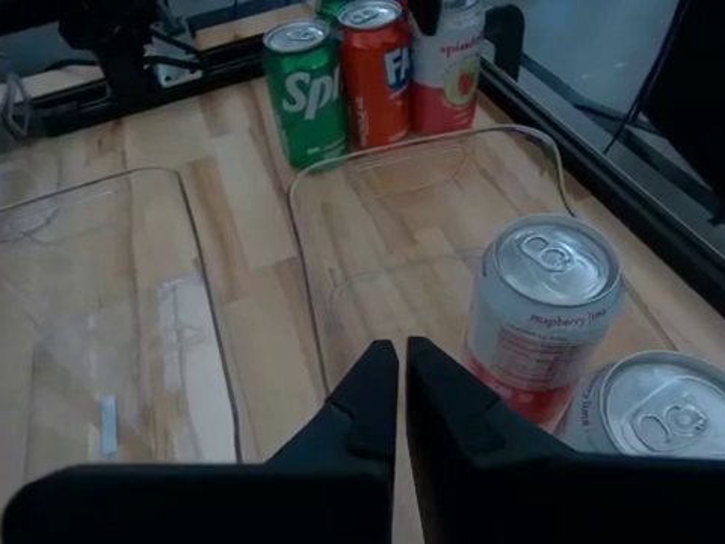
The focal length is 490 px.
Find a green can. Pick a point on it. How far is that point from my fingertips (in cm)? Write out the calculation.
Where the fingertips would meet: at (386, 357), depth ≈ 10.9 cm
Green can: at (299, 59), depth ≈ 38.7 cm
Ahead = object depth − fingertip depth = 38.7 − 10.9 = 27.8 cm
Right of the fingertips ≈ -4.2 cm
Down from the fingertips ≈ -18.8 cm
Straight-line distance = √(ahead² + right² + down²) = √(27.8² + (-4.2)² + (-18.8)²) = 33.8 cm
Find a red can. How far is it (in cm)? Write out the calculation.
Position in the image: (376, 70)
Edges: (343, 75), (409, 71)
Size in the image = √((409 − 343)² + (75 − 71)²) = 66 px
Actual size ≈ 5.9 cm
Distance = focal length × actual size ÷ size in the image = 490 × 5.9 ÷ 66 = 43.8 cm
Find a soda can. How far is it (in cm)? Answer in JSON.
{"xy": [659, 407], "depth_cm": 17.6}
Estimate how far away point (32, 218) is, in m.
0.487
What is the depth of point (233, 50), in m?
0.628
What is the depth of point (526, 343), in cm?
22.0
